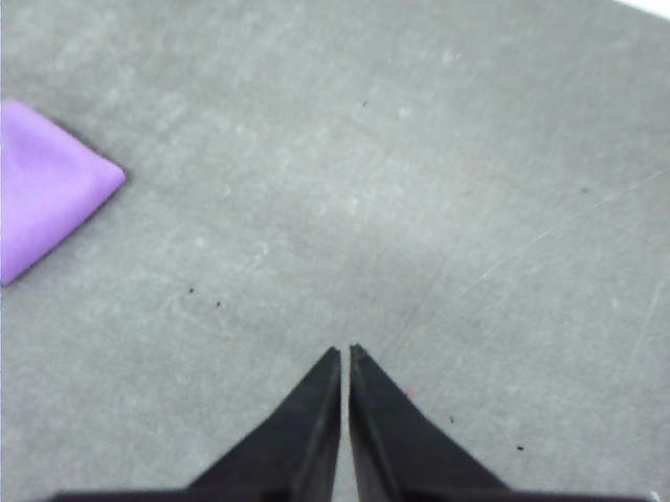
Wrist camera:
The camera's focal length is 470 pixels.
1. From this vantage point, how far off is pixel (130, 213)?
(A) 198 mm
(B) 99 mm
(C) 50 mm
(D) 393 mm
(D) 393 mm
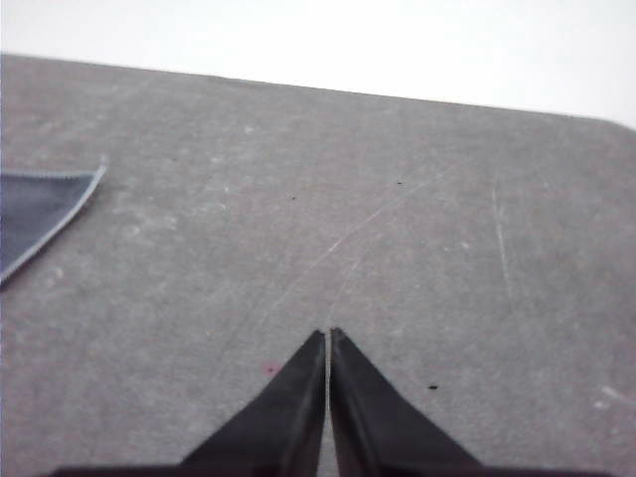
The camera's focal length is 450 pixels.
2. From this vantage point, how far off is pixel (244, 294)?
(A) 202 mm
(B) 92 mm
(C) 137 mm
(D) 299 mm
(D) 299 mm
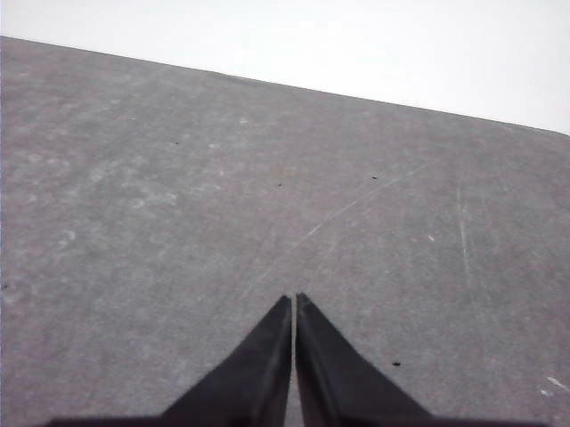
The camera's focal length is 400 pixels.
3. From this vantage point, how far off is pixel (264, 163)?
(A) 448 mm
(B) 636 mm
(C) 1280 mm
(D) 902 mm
(A) 448 mm
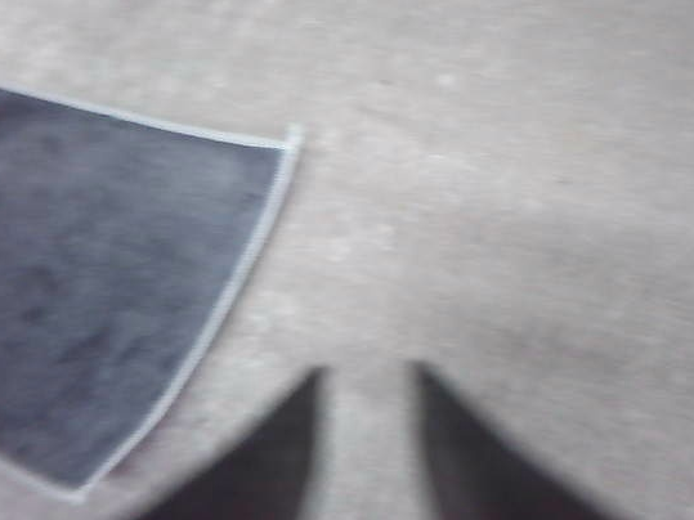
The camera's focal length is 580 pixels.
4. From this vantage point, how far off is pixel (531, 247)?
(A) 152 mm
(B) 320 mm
(B) 320 mm
